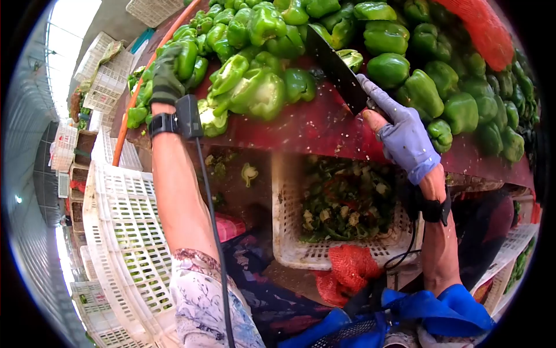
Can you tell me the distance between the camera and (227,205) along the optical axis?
2.466ft

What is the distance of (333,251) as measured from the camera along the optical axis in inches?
13.30

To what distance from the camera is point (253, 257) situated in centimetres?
40.3

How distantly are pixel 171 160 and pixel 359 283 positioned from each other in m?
0.412

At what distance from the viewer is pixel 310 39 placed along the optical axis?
0.983 ft

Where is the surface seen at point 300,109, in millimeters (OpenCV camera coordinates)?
(47, -104, 333)

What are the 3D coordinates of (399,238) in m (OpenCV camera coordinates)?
(0.345, 0.211, 0.380)

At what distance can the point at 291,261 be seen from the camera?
14.40 inches

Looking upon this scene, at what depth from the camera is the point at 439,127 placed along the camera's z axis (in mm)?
203

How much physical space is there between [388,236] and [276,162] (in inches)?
16.91

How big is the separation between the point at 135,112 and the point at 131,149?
899 mm

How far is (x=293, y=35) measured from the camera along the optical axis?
11.02 inches

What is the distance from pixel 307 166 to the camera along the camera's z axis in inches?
24.16

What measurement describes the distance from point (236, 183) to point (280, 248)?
0.435m

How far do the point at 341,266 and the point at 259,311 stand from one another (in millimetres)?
241

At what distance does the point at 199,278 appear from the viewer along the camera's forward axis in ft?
0.460

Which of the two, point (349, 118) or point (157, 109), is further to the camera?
point (349, 118)

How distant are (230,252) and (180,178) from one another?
273 mm

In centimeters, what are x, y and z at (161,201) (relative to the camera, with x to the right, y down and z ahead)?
(-15.0, 5.0, 19.3)

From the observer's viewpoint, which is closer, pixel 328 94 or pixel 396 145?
pixel 396 145

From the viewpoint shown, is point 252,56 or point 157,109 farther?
point 252,56

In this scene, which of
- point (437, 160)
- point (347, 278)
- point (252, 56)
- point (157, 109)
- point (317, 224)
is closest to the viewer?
point (437, 160)

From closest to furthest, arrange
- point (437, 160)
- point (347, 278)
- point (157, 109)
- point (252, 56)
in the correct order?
1. point (437, 160)
2. point (157, 109)
3. point (347, 278)
4. point (252, 56)
